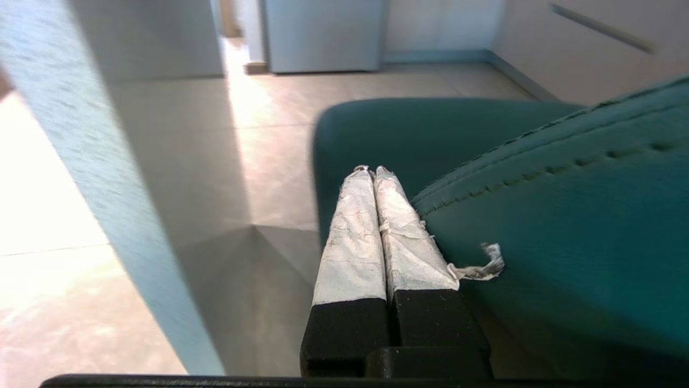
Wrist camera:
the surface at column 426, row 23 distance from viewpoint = 206.6 cm.
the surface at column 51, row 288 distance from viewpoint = 92.2 cm.
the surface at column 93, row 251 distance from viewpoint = 101.5 cm.
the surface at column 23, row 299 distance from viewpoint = 89.2 cm.
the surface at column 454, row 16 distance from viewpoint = 207.8 cm.
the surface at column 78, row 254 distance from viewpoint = 100.6 cm.
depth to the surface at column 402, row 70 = 214.1 cm.
